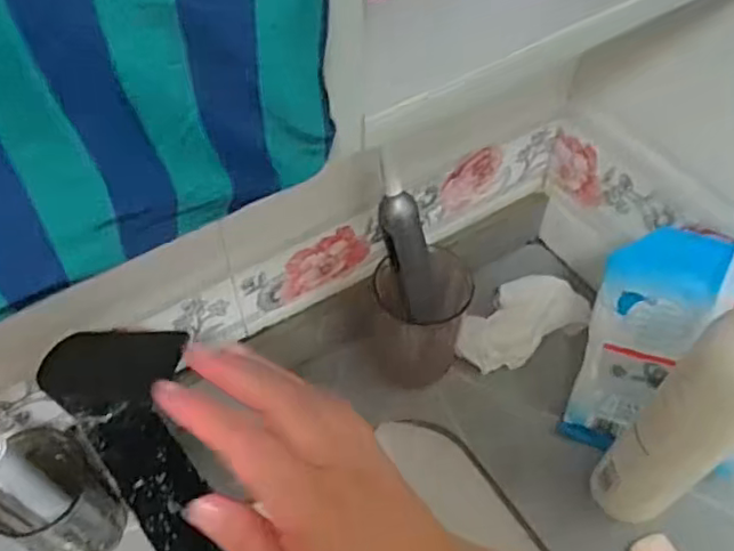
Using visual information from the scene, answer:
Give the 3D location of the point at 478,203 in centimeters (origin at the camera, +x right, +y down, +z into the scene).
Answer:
(8.9, -5.5, 57.9)

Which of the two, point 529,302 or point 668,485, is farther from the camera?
point 529,302

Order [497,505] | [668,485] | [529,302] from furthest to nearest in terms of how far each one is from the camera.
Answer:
[529,302]
[497,505]
[668,485]

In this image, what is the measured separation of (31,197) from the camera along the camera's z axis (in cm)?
17.0

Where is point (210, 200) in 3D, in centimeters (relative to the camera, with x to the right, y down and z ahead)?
(-5.2, -2.4, 22.5)

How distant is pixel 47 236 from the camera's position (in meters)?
0.185

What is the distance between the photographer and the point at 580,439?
0.533m

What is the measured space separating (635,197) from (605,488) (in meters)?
0.213

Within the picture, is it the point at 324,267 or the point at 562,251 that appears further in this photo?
the point at 562,251

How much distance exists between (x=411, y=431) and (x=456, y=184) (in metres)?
0.197

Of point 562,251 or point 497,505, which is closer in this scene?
point 497,505

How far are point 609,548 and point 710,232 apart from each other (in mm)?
229

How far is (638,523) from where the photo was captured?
47.8 centimetres

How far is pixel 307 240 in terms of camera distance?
491 mm

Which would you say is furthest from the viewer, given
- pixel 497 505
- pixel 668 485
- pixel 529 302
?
pixel 529 302

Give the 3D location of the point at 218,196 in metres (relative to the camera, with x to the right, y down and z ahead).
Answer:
(-0.049, -0.025, 0.226)

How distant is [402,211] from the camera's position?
0.466m

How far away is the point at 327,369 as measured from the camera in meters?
0.553

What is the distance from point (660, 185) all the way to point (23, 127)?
45.3cm

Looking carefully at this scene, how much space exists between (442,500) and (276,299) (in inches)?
8.05

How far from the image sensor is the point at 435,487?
535 mm

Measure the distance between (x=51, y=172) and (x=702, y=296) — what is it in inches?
16.55

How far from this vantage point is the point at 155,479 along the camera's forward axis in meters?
0.361
